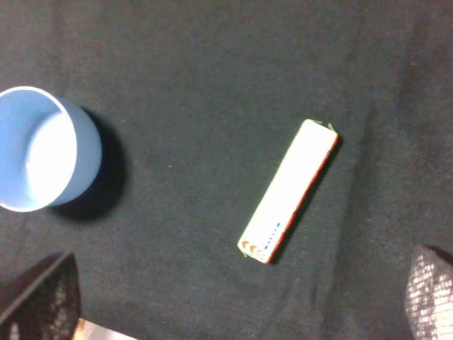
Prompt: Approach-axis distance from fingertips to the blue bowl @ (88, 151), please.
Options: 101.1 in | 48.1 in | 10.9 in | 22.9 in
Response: 10.9 in

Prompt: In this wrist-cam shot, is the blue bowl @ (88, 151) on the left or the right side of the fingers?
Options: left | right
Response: left

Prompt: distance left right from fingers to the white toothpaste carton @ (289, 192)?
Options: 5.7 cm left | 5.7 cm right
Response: 5.7 cm right

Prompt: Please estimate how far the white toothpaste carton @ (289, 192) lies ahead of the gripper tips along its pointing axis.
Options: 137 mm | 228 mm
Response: 228 mm

